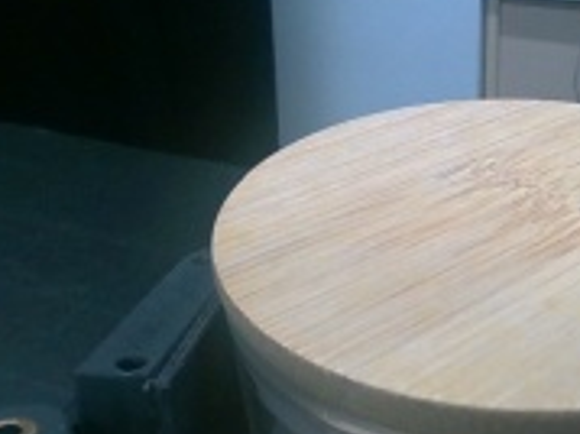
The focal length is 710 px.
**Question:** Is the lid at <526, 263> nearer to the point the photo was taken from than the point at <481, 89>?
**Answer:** yes

